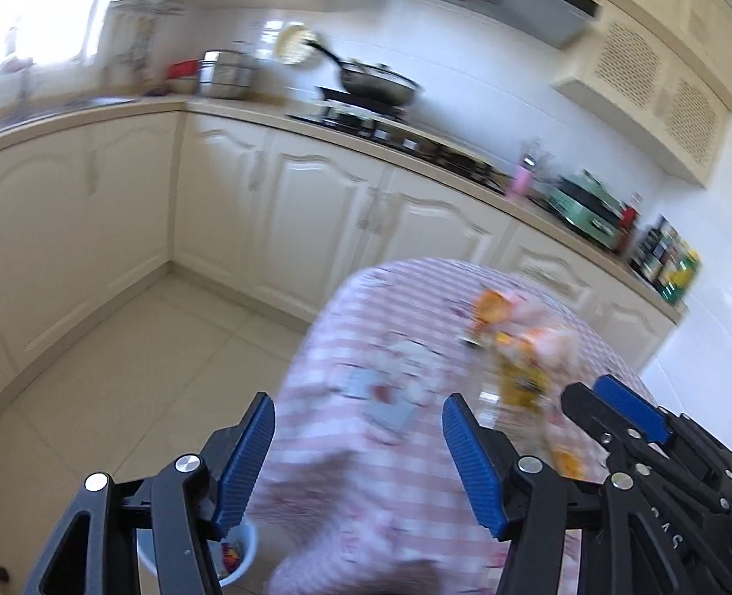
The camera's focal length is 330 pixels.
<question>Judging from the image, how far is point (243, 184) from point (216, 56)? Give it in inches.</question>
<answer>Around 28 inches.</answer>
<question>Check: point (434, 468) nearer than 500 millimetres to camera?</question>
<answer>Yep.</answer>
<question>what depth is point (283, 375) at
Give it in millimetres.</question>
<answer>Around 1134 millimetres.</answer>
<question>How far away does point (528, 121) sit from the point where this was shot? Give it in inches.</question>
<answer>Around 47 inches.</answer>
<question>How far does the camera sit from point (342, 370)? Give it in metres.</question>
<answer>Around 0.28 metres.</answer>
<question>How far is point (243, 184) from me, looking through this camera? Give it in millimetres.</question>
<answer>Around 1065 millimetres.</answer>
